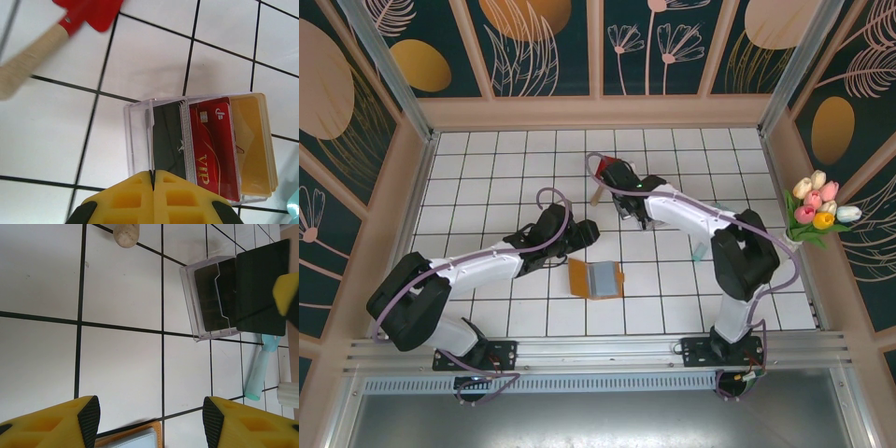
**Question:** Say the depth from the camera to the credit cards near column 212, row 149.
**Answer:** about 17.2 cm

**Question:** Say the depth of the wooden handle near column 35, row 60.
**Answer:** about 16.1 cm

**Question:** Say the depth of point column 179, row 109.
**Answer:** about 15.6 cm

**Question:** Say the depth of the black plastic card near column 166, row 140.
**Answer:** about 15.7 cm

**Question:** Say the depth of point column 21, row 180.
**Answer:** about 17.3 cm

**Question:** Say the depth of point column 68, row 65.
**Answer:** about 19.6 cm

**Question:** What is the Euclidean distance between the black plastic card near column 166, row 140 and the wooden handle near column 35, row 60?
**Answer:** about 13.4 cm

